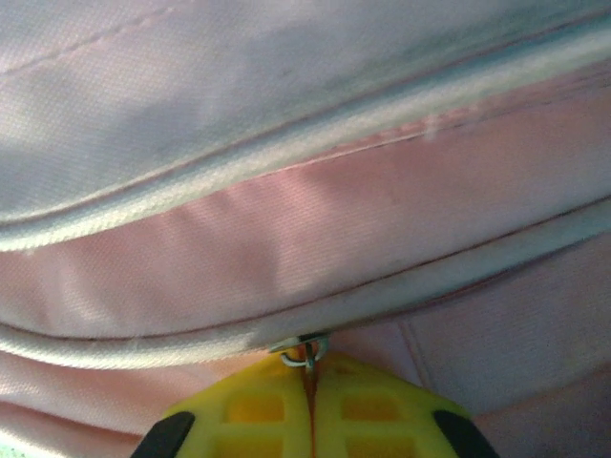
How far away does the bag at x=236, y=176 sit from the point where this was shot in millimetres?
69 millimetres.
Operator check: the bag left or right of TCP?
Left.
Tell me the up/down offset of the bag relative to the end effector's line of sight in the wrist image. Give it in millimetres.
51 millimetres up.
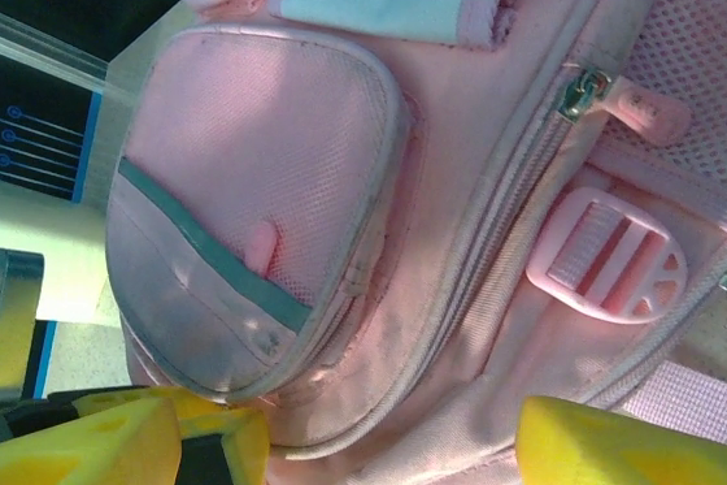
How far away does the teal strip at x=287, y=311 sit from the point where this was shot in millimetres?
177 millimetres.
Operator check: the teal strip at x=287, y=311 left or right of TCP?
Left.
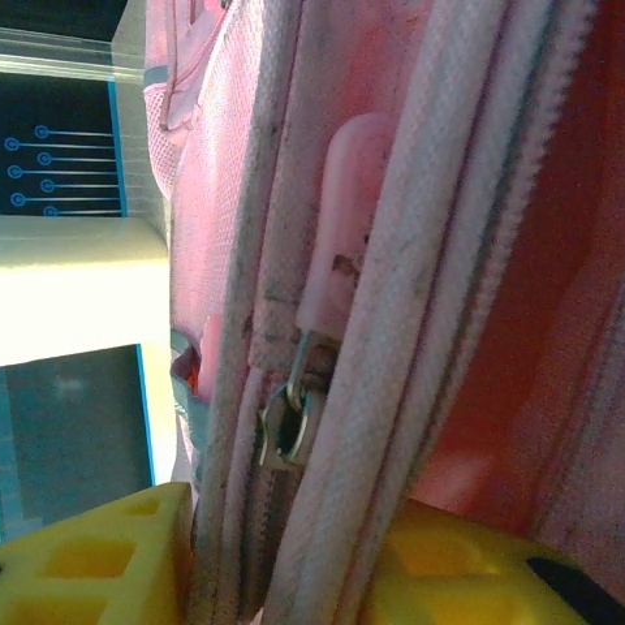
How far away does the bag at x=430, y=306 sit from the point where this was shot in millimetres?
55 millimetres.
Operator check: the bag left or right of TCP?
Right.
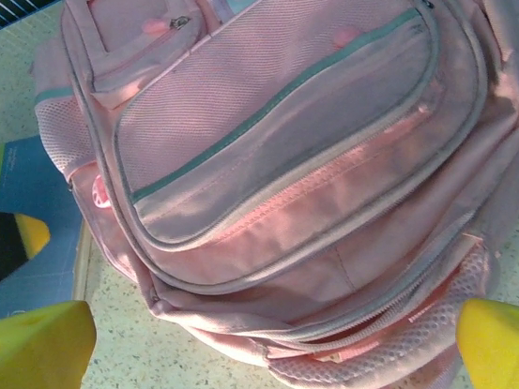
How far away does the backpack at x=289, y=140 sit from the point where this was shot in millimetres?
204 millimetres.
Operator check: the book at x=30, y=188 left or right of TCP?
Left.
